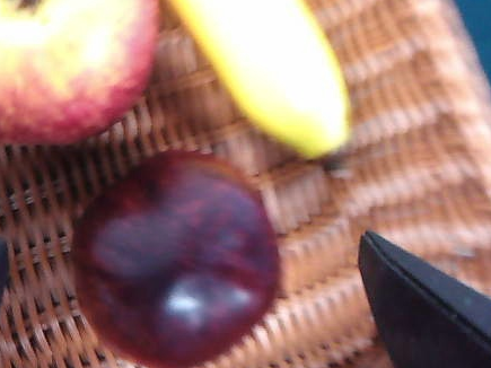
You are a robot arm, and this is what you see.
### Is the plum small enough across to fit a 4 inches opening?
Yes.

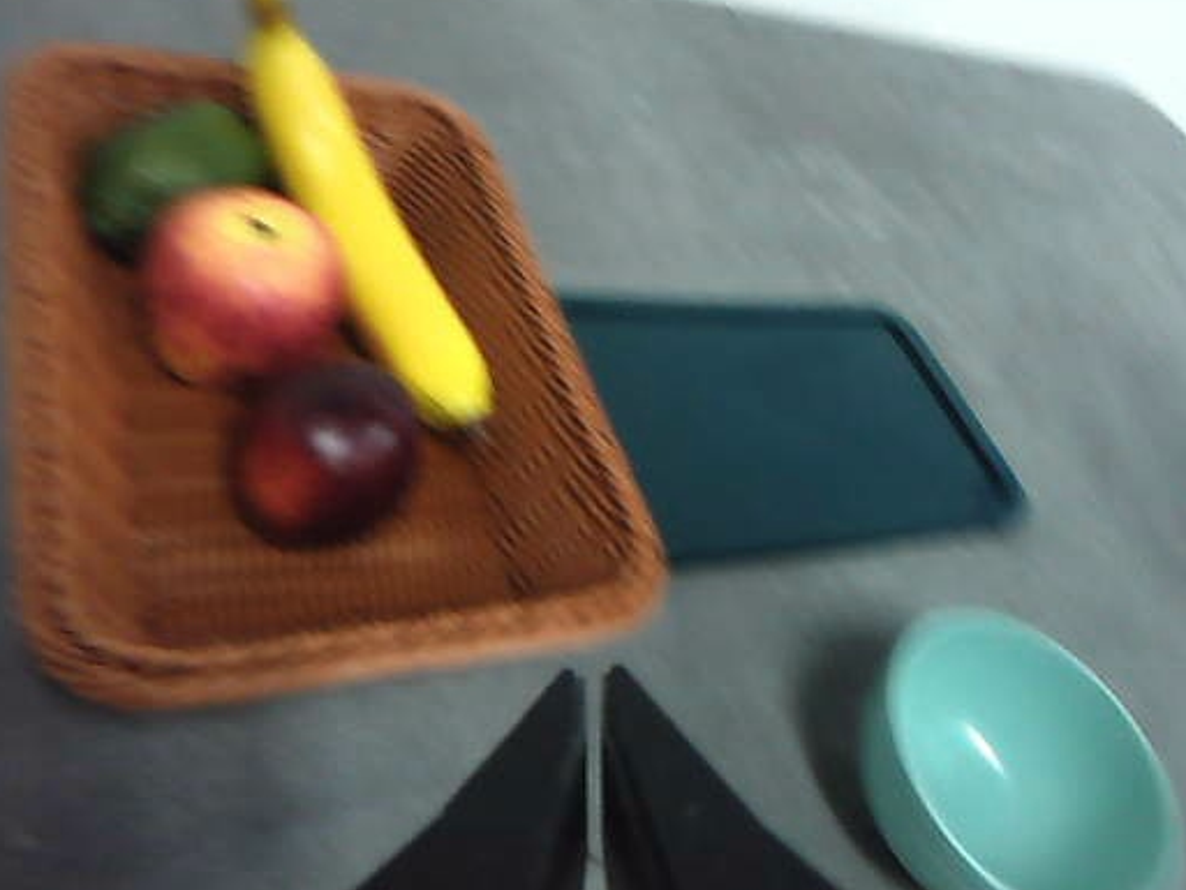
### Is the dark maroon plum small enough across to fit a 1 inch opening?
No.

